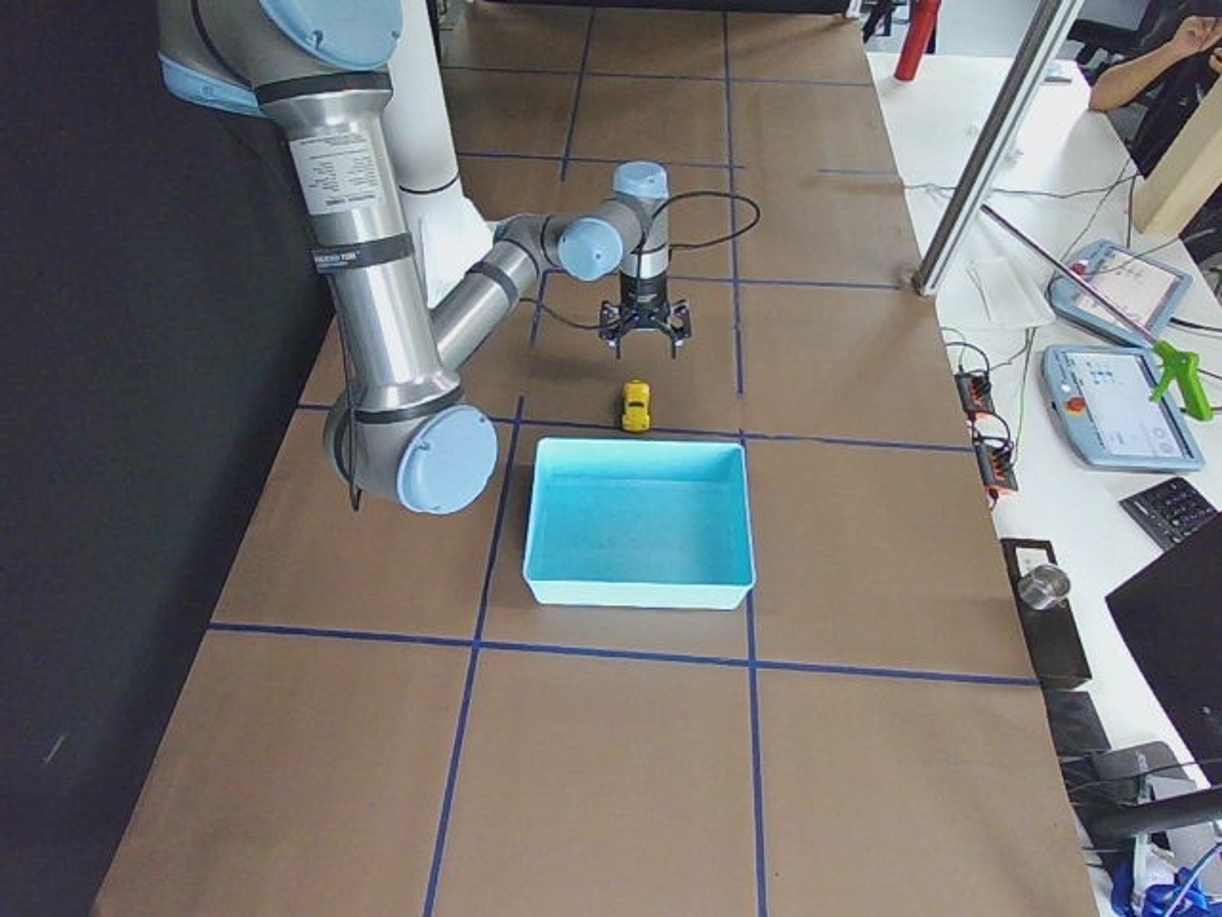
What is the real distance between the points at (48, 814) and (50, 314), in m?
0.61
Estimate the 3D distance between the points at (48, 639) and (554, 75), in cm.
175.3
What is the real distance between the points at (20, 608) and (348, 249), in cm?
58.4
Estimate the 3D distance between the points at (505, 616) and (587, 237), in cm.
55.4
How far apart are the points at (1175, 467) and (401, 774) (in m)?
1.43
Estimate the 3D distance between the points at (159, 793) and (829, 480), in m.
1.07
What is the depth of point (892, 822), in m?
0.89
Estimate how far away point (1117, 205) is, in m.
1.78
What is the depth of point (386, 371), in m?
0.69
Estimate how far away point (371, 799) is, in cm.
90.9
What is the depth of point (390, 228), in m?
0.65
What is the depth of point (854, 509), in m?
1.16
